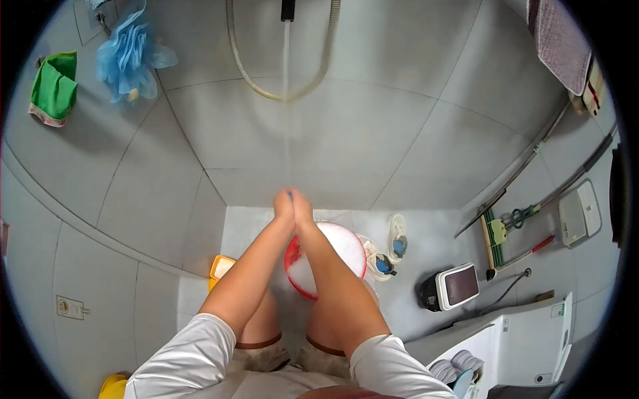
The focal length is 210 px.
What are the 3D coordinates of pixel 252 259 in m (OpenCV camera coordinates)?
(-0.124, 0.132, 0.398)

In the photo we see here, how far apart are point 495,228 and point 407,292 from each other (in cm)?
59.1

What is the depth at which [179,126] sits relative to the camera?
54.2 centimetres

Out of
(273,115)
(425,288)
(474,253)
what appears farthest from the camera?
(474,253)

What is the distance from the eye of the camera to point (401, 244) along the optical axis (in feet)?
3.34

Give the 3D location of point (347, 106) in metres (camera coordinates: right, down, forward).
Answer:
(0.101, -0.252, 0.535)

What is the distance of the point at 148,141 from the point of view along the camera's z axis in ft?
1.36

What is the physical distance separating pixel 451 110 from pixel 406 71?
0.708 feet

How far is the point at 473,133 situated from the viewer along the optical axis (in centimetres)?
55.2

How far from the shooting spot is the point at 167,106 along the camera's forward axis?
458mm

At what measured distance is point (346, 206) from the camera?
1056mm

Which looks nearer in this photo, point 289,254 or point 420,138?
point 420,138

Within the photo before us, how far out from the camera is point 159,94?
0.41 meters

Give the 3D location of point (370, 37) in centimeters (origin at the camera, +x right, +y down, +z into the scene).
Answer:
(13.5, -36.8, 36.0)

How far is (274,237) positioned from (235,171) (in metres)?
0.48

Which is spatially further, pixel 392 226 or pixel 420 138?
pixel 392 226

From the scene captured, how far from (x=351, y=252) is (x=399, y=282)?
13.00 inches

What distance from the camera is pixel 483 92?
401mm

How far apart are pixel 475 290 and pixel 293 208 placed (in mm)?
883

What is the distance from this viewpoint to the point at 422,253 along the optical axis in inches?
38.22

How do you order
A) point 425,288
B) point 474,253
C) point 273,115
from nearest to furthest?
point 273,115 → point 425,288 → point 474,253

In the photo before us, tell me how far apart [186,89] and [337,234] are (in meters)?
0.81

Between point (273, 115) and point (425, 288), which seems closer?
point (273, 115)
